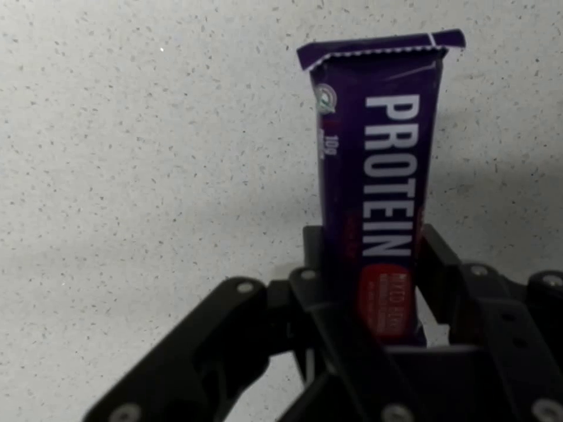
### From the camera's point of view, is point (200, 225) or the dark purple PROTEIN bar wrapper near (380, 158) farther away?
point (200, 225)

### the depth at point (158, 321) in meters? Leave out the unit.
0.326

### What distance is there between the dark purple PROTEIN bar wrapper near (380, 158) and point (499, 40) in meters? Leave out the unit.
0.181

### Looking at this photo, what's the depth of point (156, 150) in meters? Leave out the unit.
0.284

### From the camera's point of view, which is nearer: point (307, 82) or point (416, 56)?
point (416, 56)

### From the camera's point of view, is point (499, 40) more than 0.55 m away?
no

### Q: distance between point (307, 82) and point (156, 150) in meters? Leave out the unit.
0.108

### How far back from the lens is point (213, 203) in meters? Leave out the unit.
0.293

